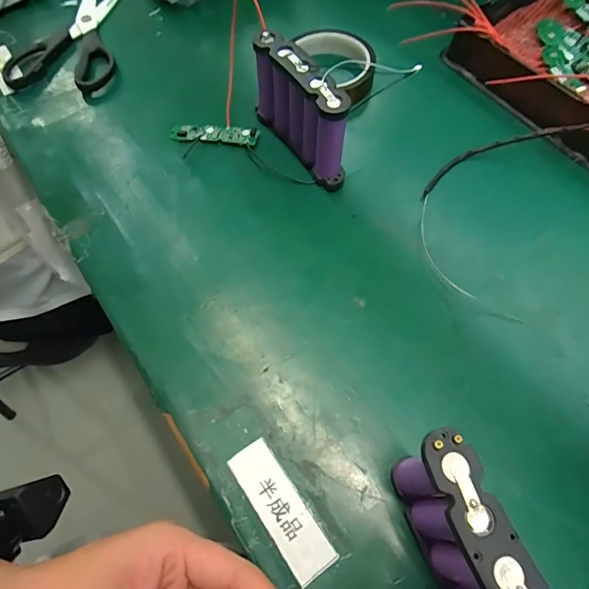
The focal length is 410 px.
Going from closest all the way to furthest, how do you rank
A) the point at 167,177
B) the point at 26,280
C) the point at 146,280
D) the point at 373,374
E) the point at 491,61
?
the point at 373,374, the point at 146,280, the point at 167,177, the point at 491,61, the point at 26,280

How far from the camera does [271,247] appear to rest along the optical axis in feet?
1.109

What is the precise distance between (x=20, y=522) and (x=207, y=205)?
0.831 ft

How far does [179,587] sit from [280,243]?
234 millimetres

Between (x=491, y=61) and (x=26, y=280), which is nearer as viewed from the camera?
(x=491, y=61)

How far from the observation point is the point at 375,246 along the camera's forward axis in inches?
13.23

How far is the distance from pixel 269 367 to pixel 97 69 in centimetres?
36.5

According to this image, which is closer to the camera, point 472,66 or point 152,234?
point 152,234

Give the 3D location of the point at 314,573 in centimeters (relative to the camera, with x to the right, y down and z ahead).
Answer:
(1.1, 15.8, 23.5)

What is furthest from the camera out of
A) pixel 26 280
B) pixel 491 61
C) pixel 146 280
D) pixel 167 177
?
pixel 26 280

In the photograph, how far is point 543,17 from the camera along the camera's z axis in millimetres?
448

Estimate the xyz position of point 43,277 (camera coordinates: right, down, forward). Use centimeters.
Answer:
(-41.3, -2.7, 68.2)

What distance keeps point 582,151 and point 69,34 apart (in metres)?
0.537

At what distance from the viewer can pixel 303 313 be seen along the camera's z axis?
310mm

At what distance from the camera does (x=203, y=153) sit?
0.382 m

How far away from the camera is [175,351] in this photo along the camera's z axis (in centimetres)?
29.5

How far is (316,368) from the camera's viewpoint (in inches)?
11.36

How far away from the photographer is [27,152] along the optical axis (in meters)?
0.388

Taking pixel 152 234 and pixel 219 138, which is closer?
pixel 152 234

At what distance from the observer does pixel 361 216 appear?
13.72 inches

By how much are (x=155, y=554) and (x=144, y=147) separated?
1.075 feet

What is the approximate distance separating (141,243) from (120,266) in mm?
25

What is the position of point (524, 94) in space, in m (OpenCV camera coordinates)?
(0.209, -0.181, 0.376)
